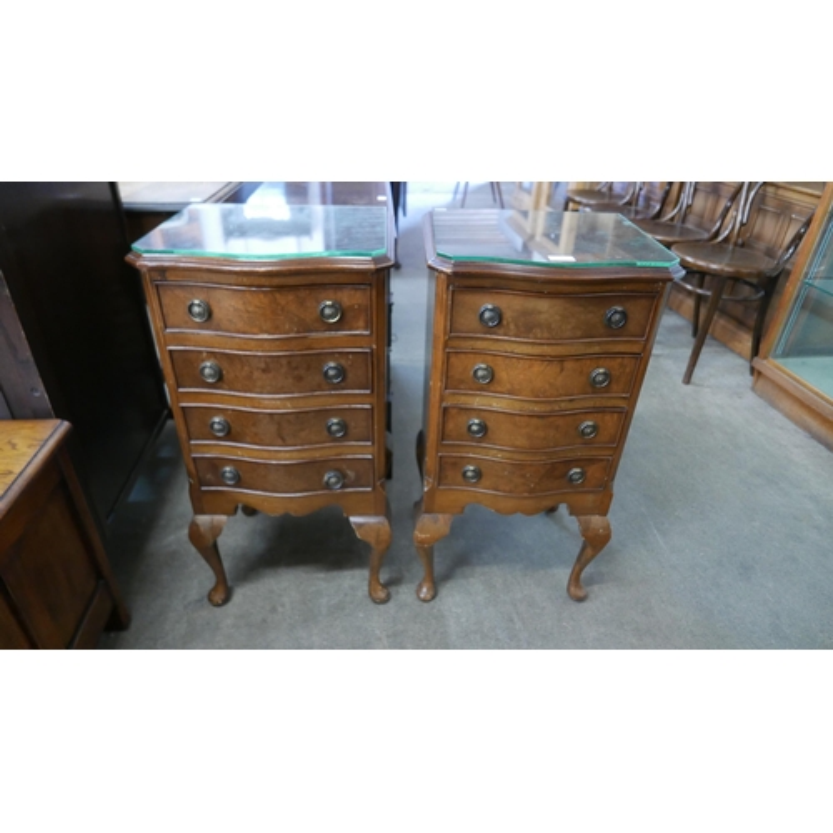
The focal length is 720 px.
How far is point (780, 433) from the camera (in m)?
2.263
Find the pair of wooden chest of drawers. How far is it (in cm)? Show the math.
Location: (275, 369)
Edge pixels: (239, 205), (375, 598)
Apparent span = √((375 - 239)² + (598 - 205)²) = 416 px
Actual span ≈ 72.2 cm
Distance = focal length × actual span / apparent span = 720 × 72.2 / 416 = 125.0 cm
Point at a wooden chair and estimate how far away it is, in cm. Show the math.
Location: (738, 264)
Edge pixels: (683, 384), (772, 209)
Apparent span = √((772 - 683)² + (384 - 209)²) = 196 px
Actual span ≈ 69.5 cm
Distance = focal length × actual span / apparent span = 720 × 69.5 / 196 = 255.3 cm
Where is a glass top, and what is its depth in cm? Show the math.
Location: (270, 232)
Edge pixels: (134, 245), (387, 229)
Apparent span = √((387 - 134)² + (245 - 229)²) = 254 px
Actual span ≈ 44.1 cm
Distance = focal length × actual span / apparent span = 720 × 44.1 / 254 = 125.0 cm
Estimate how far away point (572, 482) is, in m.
1.404
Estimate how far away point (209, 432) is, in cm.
132.2
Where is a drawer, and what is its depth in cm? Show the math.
Location: (265, 309)
Edge pixels: (162, 307), (369, 312)
Apparent span = √((369 - 162)² + (312 - 307)²) = 207 px
Actual span ≈ 34.0 cm
Distance = focal length × actual span / apparent span = 720 × 34.0 / 207 = 118.3 cm
